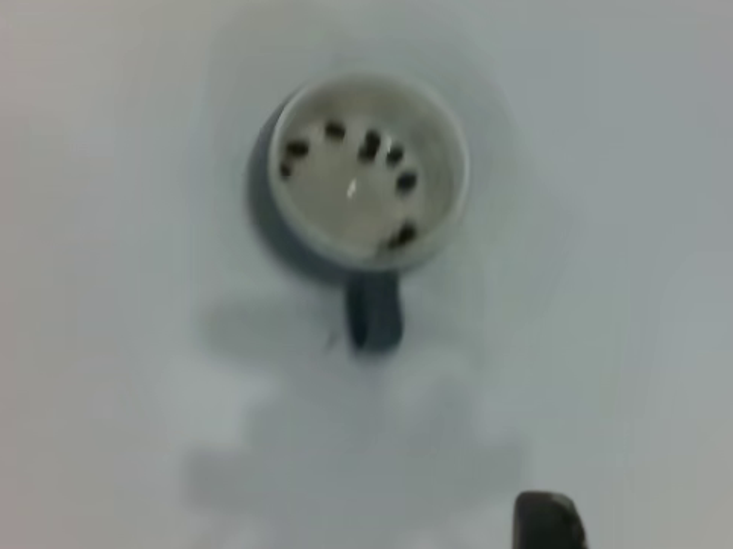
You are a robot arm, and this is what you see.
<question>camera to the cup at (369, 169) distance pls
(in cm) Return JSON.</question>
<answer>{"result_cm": 40.2}</answer>
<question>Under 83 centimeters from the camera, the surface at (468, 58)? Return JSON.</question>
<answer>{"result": true}</answer>
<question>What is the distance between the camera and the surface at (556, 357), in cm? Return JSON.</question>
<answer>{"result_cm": 46.6}</answer>
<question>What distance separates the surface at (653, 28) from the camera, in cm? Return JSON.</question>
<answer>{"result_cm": 48.1}</answer>
